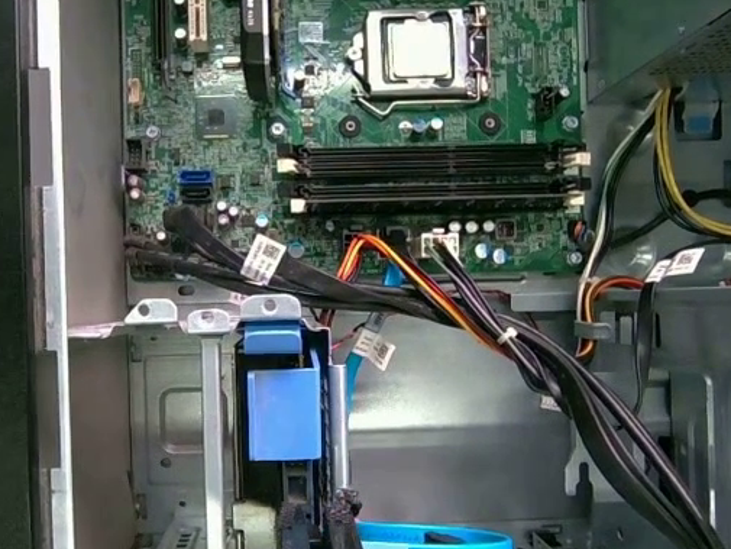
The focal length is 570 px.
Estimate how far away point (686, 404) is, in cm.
29.5
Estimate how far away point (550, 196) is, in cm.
28.0
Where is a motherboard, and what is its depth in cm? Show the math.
Pixel: (320, 96)
Opposite edges: (125, 112), (581, 112)
Size in the image = 581 - 125 = 456 px
Actual size ≈ 24.5 cm
Distance = focal length · actual size / size in the image = 570 · 24.5 / 456 = 30.6 cm
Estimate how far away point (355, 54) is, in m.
0.304
